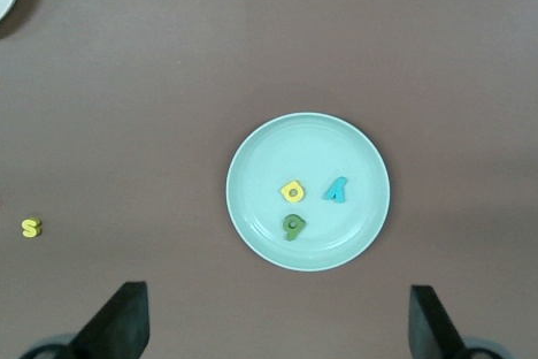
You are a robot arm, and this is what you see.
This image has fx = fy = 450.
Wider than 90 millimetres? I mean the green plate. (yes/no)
Yes

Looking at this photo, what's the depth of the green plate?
About 549 millimetres

